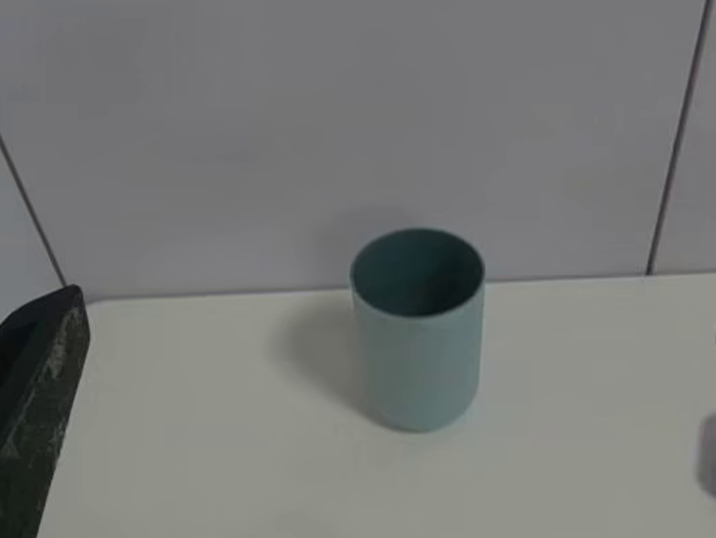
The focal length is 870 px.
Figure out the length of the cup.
around 11.7 centimetres
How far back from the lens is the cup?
Looks like 49.6 centimetres.
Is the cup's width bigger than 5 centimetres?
yes
